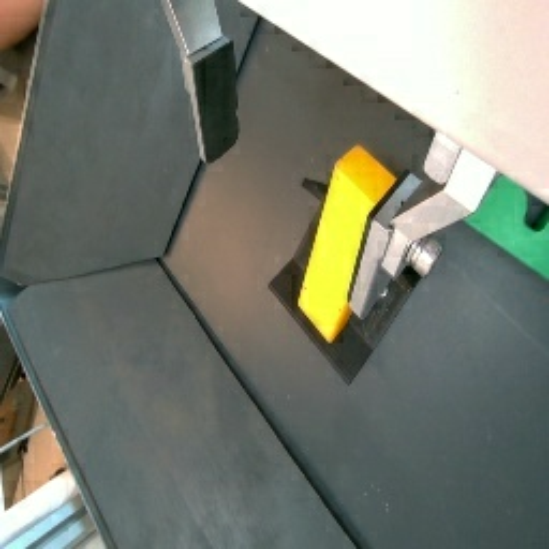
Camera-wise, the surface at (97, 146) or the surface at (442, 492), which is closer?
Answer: The surface at (442, 492) is closer.
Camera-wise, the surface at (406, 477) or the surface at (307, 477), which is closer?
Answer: The surface at (406, 477) is closer.
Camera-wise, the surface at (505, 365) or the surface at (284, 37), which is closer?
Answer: The surface at (505, 365) is closer.
